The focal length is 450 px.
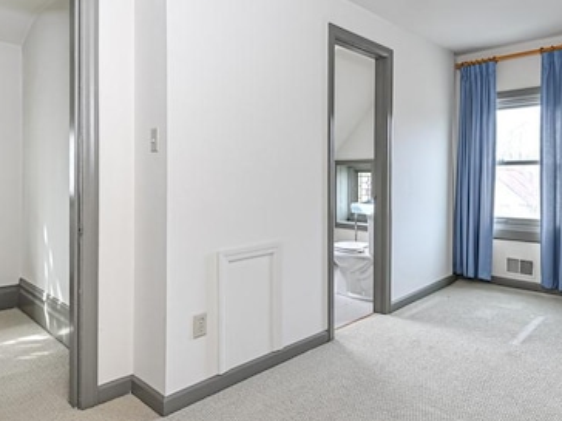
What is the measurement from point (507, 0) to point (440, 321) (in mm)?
2251

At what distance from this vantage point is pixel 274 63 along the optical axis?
2485 mm

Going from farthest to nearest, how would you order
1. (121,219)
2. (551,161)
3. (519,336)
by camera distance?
(551,161)
(519,336)
(121,219)

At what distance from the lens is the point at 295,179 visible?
8.66 ft

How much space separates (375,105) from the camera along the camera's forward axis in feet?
11.2

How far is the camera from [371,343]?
2801 millimetres

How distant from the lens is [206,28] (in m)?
2.18

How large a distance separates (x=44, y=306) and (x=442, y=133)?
3.46m

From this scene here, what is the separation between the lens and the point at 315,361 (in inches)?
101

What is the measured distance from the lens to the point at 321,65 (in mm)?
2752

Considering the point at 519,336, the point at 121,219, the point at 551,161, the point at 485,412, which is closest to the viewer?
the point at 485,412

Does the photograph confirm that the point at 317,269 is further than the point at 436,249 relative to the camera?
No

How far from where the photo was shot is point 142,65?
7.27 ft

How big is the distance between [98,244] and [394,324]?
6.53 feet

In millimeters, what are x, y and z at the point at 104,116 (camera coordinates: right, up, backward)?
(-786, 431, -2211)

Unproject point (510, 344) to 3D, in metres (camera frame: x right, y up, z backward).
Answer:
(1.44, -0.85, -2.62)

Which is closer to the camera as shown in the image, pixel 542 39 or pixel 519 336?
pixel 519 336

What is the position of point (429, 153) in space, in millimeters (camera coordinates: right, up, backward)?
(1333, 507, -3824)

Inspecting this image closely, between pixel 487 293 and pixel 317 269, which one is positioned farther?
pixel 487 293

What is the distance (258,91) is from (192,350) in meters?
1.33

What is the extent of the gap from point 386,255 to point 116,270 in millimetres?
1913

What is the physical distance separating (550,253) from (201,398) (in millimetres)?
3010

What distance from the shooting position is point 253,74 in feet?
7.83
